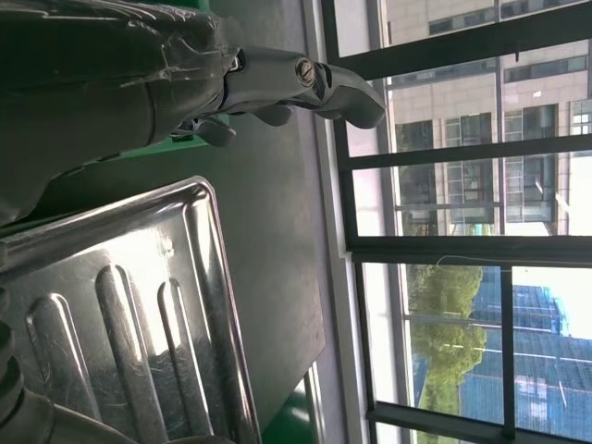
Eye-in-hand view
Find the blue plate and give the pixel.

Blue plate not found.

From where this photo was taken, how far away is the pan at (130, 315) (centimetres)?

25.6

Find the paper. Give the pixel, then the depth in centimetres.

Not visible.

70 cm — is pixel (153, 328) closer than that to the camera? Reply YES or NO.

YES.

